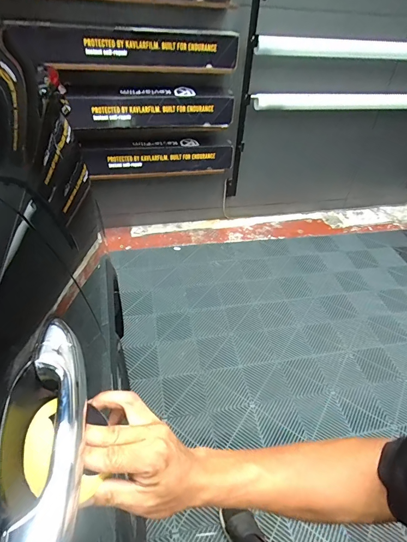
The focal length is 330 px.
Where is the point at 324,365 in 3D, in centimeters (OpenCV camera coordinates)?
(60.3, 47.2, 162.4)

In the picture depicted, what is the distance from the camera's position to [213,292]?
1.953 meters

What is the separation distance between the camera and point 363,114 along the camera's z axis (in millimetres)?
2203

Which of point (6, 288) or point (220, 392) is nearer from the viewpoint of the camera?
point (6, 288)

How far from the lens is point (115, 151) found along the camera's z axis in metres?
1.802

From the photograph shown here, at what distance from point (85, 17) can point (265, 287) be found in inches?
64.54

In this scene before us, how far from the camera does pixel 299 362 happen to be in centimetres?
163.6

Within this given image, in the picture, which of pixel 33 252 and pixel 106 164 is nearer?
pixel 33 252

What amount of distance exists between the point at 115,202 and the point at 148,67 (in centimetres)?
92.3

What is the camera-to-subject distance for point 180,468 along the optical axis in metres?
0.317

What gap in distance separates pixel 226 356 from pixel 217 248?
82.1 cm

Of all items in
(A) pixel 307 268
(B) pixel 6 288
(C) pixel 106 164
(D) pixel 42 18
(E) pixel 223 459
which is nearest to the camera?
(E) pixel 223 459

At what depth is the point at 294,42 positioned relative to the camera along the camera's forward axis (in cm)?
189.4

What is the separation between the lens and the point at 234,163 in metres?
2.049

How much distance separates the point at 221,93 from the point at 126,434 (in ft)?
5.851

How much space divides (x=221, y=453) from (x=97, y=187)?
6.878 ft

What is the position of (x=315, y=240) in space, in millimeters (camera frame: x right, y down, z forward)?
(804, -221, 2337)

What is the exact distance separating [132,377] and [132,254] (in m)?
0.784

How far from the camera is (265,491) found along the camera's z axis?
0.343 m

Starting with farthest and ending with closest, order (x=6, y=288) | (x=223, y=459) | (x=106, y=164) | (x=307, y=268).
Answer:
(x=307, y=268)
(x=106, y=164)
(x=6, y=288)
(x=223, y=459)

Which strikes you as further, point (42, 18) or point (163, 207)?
point (163, 207)

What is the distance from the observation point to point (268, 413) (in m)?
1.451

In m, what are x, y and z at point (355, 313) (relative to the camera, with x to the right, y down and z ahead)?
(0.895, 0.248, 1.911)
